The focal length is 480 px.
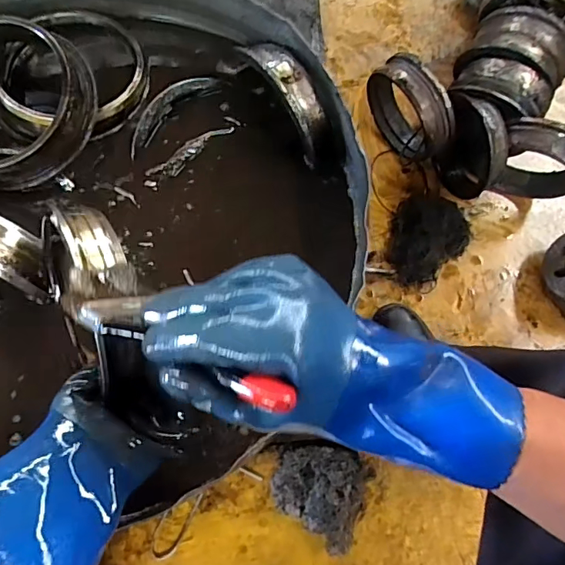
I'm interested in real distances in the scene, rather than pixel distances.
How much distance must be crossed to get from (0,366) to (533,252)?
894mm

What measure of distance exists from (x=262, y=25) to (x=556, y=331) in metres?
0.734

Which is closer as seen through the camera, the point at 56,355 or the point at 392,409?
the point at 392,409

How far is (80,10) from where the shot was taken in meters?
0.551

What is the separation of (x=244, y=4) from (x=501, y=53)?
1.704 ft

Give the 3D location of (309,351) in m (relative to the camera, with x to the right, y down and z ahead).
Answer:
(0.014, 0.037, 0.257)

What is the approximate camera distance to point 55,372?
19.03 inches

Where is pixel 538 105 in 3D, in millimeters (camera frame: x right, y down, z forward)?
(431, -298, 811)

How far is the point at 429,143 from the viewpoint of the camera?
0.820 meters

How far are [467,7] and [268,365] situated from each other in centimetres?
104.8

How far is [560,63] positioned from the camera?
2.727 ft

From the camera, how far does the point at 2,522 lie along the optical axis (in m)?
0.308

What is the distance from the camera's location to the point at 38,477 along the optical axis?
0.342 metres

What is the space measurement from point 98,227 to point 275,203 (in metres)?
0.202

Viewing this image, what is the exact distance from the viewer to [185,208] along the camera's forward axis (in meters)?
0.520

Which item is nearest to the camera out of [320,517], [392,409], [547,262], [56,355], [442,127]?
[392,409]

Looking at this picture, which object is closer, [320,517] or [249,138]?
[249,138]

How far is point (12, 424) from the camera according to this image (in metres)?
0.464

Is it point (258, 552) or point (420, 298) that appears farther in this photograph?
point (420, 298)

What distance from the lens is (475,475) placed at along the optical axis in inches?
10.73

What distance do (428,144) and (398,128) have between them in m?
0.134

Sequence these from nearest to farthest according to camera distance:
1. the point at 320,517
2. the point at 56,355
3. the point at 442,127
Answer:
the point at 56,355, the point at 320,517, the point at 442,127

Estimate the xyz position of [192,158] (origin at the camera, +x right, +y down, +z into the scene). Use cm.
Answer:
(-10.0, -13.8, 53.6)
